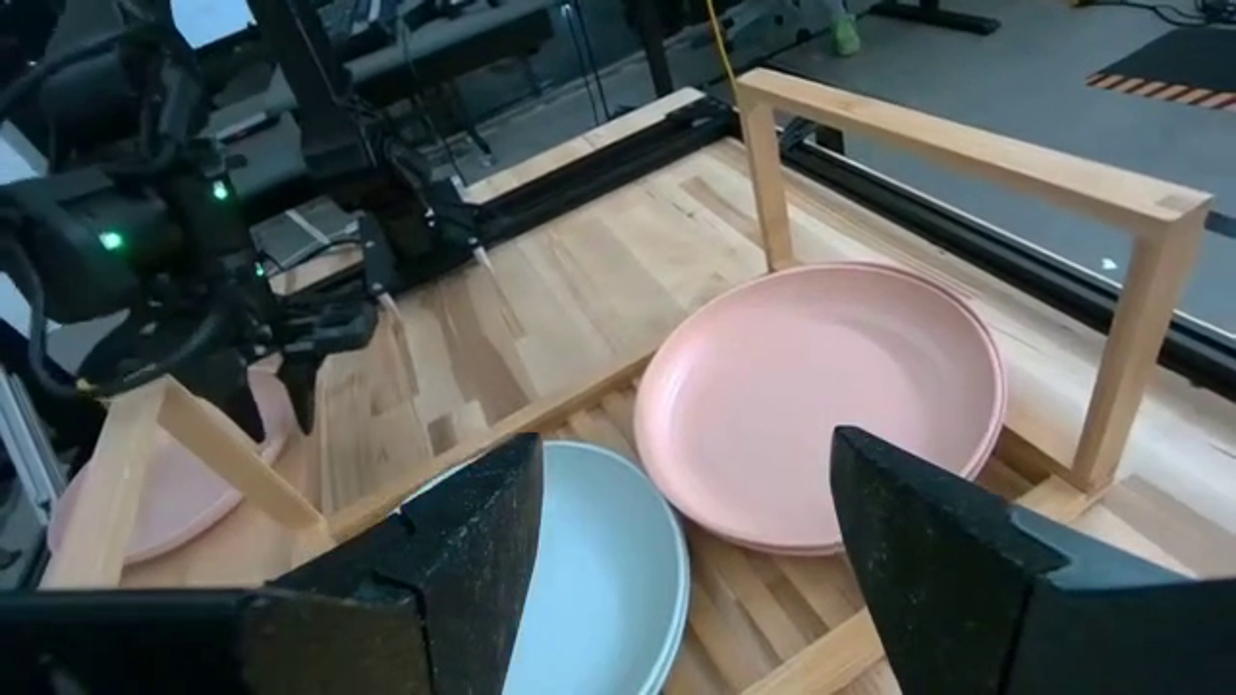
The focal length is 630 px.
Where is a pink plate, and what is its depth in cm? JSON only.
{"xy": [842, 344], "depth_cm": 37.3}
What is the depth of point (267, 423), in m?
0.54
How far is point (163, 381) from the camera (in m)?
0.31
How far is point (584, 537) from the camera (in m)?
0.35
